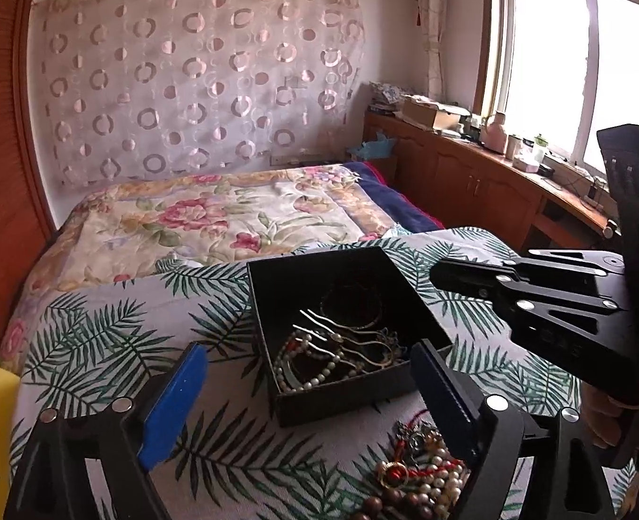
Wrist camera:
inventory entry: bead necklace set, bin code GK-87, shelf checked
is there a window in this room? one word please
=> yes
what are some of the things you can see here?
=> bed, jewelry, box, wooden cabinet, window, gripper
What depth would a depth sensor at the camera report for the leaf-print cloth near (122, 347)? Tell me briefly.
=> Somewhere near 216 mm.
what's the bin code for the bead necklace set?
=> GK-87
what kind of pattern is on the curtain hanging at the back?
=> it has rows of rings and dots running down it.
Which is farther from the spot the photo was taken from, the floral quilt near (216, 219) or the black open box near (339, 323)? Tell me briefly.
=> My answer is the floral quilt.
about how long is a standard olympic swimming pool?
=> an olympic swimming pool is 50 meters long.
